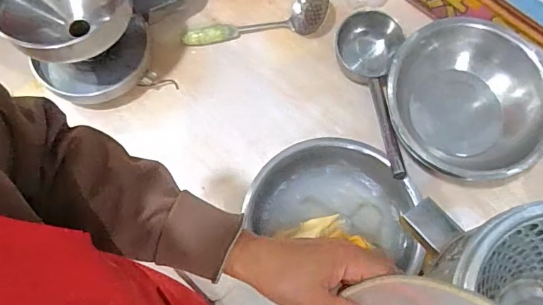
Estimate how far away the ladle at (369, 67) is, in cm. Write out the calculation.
Opposite edges: (392, 18), (394, 178)
Real size ≈ 32.9 cm
Size in pixels = √((394 - 392)² + (178 - 18)²) = 160 px
Focal length ≈ 450 px
Distance = focal length × real size / size in pixels = 450 × 32.9 / 160 = 92.5 cm
